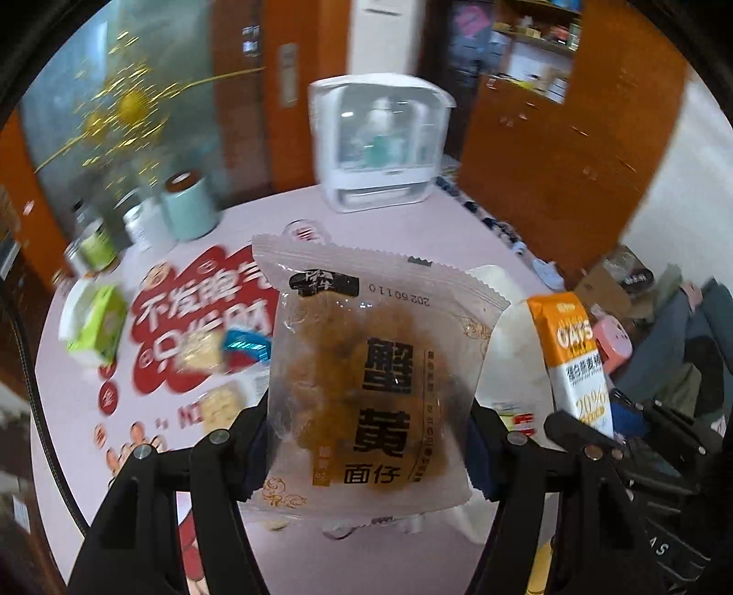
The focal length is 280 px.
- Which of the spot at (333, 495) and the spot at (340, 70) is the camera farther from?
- the spot at (340, 70)
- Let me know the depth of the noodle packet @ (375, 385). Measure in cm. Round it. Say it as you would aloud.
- eight centimetres
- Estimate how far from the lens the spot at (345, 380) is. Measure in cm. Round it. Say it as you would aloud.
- eight centimetres
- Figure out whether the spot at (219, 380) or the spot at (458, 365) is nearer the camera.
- the spot at (458, 365)
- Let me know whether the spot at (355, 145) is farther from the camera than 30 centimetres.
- yep
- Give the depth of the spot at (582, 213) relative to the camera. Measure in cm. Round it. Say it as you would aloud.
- one hundred twenty-five centimetres
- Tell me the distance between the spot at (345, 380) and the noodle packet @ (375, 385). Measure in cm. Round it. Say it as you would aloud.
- one centimetre
